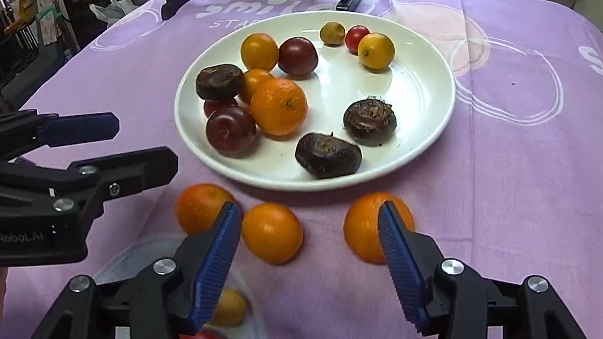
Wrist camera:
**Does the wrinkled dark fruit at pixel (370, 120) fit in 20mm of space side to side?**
No

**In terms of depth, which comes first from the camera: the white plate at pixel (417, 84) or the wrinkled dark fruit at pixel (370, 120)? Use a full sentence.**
Depth-wise, of the white plate at pixel (417, 84) and the wrinkled dark fruit at pixel (370, 120), the nearer is the wrinkled dark fruit.

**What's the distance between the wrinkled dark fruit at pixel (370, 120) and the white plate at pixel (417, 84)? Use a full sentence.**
The Euclidean distance from the wrinkled dark fruit at pixel (370, 120) to the white plate at pixel (417, 84) measures 87mm.

